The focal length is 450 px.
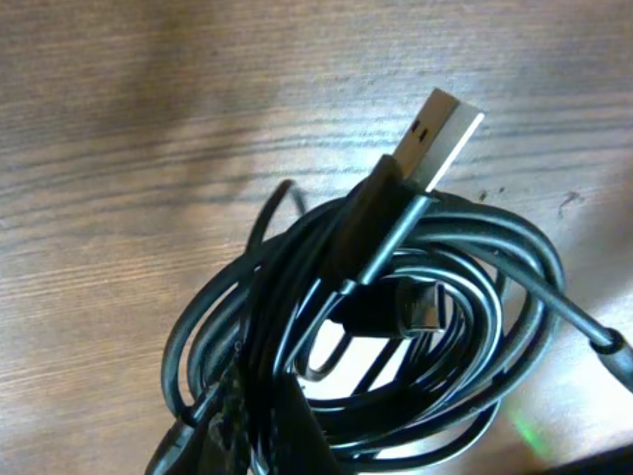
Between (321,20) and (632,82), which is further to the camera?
(632,82)

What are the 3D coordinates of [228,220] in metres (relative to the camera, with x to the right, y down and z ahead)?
(-0.036, -0.007, 0.182)

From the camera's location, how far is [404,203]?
8.6cm

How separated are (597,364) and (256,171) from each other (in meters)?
0.31

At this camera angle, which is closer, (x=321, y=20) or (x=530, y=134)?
(x=321, y=20)

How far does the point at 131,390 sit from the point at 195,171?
119 millimetres

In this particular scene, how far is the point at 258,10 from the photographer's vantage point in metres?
0.15

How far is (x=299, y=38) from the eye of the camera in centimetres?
15.6

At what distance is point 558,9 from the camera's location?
184mm

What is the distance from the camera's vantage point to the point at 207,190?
172 millimetres

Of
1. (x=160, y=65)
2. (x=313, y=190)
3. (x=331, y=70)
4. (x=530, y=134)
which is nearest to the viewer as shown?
(x=160, y=65)

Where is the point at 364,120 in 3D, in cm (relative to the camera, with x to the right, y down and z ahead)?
(1.8, -4.6, 18.0)

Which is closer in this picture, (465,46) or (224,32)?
(224,32)

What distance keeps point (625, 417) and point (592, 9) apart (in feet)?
1.19

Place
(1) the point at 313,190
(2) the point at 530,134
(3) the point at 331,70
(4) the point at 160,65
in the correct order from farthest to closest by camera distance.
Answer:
(2) the point at 530,134 > (1) the point at 313,190 > (3) the point at 331,70 > (4) the point at 160,65

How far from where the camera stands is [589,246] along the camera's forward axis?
26.9cm

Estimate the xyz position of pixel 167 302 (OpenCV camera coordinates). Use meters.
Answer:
(-0.066, 0.028, 0.193)

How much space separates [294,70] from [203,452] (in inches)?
5.27

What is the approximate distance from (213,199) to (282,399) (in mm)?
111

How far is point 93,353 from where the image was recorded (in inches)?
7.61

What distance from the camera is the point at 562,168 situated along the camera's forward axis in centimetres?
23.0

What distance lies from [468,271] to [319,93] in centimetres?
9.0

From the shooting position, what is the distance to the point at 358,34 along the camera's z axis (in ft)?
0.53
